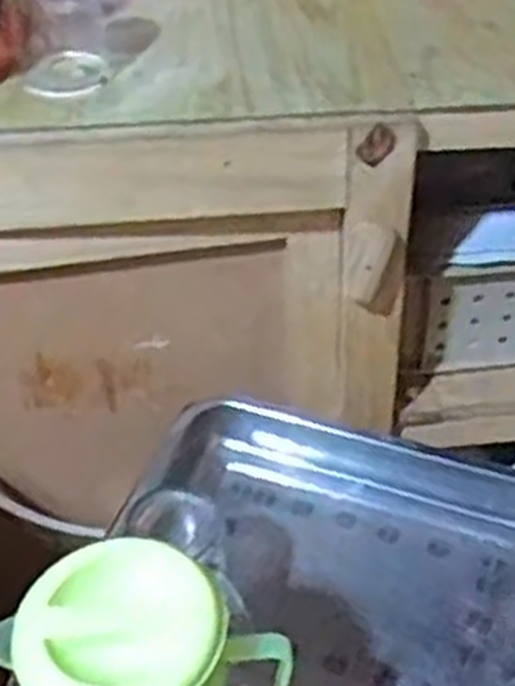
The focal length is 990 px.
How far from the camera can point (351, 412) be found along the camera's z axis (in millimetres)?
976

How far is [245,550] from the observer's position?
805 millimetres

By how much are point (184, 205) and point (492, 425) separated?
42.7 cm

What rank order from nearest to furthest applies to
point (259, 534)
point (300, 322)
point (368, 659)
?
point (368, 659)
point (259, 534)
point (300, 322)

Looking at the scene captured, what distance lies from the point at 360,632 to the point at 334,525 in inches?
3.69

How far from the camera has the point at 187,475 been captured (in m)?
0.849

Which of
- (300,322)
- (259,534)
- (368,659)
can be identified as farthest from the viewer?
(300,322)

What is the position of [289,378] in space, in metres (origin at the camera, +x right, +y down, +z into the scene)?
(0.031, 0.034, 0.953)

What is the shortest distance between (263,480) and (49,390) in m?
0.217

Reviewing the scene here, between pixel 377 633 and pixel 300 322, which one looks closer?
pixel 377 633

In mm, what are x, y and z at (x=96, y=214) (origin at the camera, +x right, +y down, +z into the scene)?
(-127, -102, 788)

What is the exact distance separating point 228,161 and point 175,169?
4.1 cm

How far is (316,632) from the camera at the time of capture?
29.66 inches

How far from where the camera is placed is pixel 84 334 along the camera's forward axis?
0.900 m

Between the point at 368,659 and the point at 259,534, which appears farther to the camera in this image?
the point at 259,534

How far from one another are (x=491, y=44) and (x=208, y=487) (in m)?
0.454

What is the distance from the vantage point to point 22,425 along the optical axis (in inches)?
37.38

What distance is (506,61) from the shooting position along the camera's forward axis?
0.812 metres

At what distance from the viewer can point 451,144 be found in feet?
2.537

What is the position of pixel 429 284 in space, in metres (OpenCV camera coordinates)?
(0.161, -0.055, 0.925)

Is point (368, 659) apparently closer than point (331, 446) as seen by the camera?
Yes

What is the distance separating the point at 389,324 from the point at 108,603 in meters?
0.415

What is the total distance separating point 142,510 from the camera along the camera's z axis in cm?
71.1
